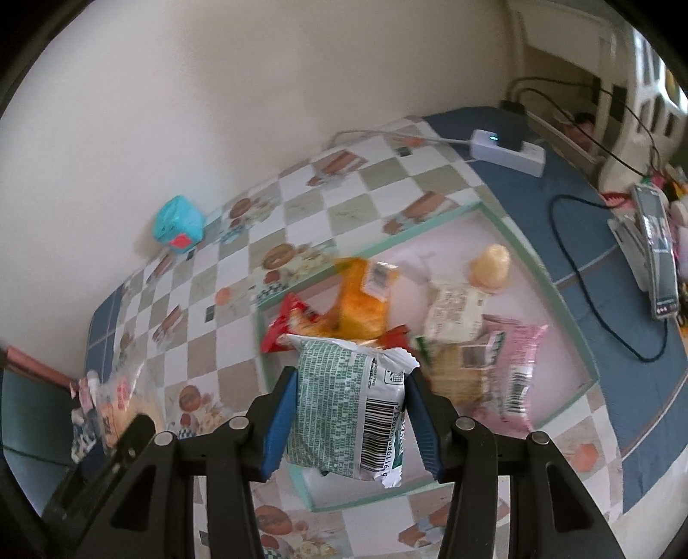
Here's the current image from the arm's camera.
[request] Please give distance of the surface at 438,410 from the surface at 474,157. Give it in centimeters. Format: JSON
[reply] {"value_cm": 39.4}
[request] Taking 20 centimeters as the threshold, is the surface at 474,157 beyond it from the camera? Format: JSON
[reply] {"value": true}
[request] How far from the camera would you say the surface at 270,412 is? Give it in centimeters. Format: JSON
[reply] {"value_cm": 8.2}
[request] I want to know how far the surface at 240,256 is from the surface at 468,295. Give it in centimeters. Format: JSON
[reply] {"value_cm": 33.1}
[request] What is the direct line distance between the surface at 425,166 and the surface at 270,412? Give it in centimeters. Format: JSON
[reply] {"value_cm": 38.4}
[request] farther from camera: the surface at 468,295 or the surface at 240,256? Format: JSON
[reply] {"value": "surface at 240,256"}
